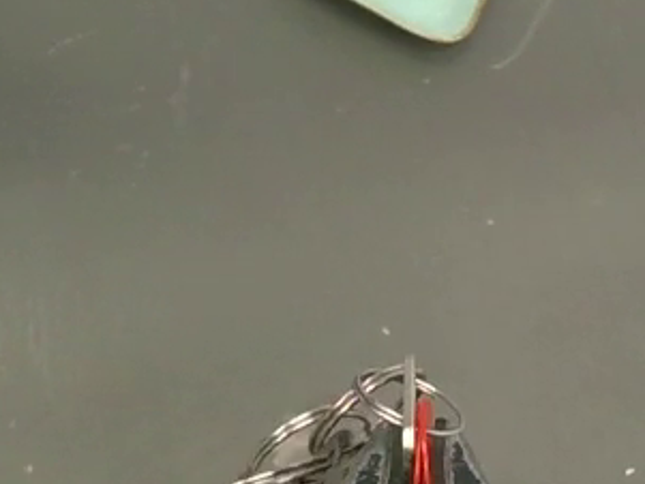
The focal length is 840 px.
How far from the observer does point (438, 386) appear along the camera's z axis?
1.450 feet

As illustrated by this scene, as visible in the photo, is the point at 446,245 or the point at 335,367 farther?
the point at 446,245

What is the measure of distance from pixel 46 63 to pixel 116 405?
194 mm

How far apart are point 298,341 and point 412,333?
0.209 feet

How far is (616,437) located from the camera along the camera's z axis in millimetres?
455

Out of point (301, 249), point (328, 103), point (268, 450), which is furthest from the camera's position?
point (328, 103)

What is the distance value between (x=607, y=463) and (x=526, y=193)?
17.7 centimetres

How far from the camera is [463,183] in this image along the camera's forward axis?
516 mm

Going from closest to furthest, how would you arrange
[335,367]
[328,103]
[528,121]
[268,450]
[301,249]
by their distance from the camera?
[268,450], [335,367], [301,249], [328,103], [528,121]

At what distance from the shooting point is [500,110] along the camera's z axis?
555mm

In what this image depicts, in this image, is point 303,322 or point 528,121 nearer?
point 303,322

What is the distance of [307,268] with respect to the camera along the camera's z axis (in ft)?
1.499

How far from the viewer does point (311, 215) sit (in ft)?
1.555

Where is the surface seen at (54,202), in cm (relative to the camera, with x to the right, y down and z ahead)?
(-13.0, -1.8, 43.8)

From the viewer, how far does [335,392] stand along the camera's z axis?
425 mm

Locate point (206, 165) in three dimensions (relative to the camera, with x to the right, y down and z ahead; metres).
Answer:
(-0.061, -0.040, 0.472)

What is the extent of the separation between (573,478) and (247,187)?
0.782 ft

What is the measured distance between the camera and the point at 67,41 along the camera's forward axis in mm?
488

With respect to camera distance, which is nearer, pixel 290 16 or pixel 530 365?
pixel 530 365

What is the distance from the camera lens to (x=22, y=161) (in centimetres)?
44.4

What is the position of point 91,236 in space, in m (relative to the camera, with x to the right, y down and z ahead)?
(-0.112, -0.001, 0.433)

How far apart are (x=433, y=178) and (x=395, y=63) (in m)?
0.086

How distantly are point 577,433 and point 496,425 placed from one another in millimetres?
51
